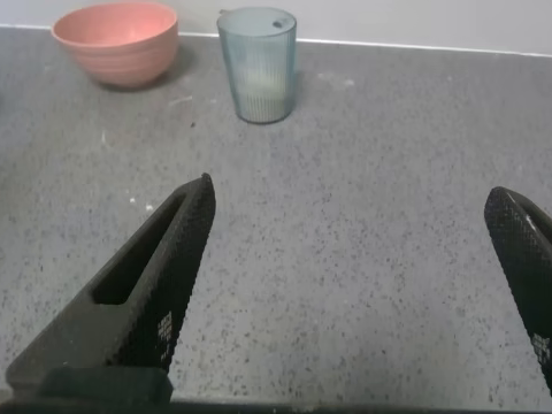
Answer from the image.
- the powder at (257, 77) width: 6 cm
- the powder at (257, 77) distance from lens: 40 cm
